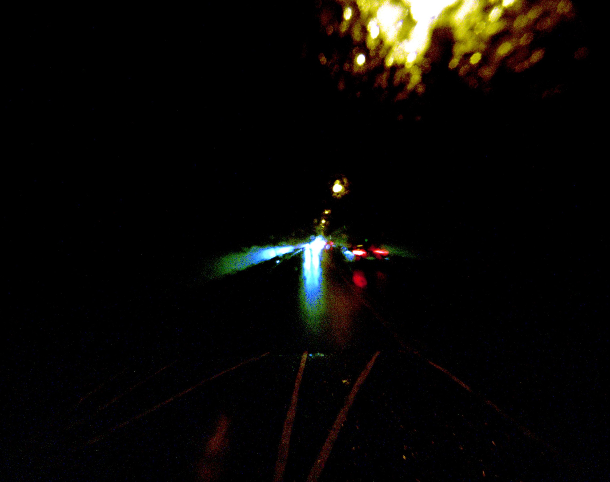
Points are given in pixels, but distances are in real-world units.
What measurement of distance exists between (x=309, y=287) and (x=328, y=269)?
4886 mm

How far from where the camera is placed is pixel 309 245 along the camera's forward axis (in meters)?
41.5

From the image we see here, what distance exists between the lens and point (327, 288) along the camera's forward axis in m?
7.37

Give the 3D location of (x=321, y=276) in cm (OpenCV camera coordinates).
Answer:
(72, 155, 997)

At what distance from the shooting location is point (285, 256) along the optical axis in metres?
21.6

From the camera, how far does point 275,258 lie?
19878mm

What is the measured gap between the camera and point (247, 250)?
1268cm

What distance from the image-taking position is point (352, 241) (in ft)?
123

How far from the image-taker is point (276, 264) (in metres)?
14.7

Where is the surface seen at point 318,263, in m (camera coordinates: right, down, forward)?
(0.89, 1.48, 15.43)

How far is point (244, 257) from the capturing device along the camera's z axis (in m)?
12.2

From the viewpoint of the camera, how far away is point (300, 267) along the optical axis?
13.3 metres

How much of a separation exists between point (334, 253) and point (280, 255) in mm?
6914

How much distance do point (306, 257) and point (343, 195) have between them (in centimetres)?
858

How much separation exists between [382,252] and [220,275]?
6.56 metres

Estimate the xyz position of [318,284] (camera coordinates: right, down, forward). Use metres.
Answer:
(0.49, 1.58, 8.31)

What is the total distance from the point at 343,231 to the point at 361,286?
4267 centimetres
